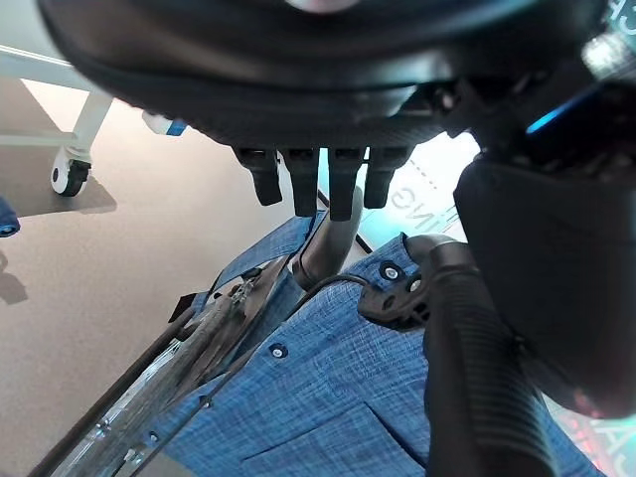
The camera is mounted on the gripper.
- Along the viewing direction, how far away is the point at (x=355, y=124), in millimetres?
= 67
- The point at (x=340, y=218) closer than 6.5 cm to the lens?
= no
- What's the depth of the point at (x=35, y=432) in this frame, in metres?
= 0.450
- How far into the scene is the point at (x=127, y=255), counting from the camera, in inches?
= 29.7
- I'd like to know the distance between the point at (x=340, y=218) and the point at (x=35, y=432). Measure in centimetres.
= 62.3
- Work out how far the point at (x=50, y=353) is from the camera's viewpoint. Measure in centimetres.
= 53.2
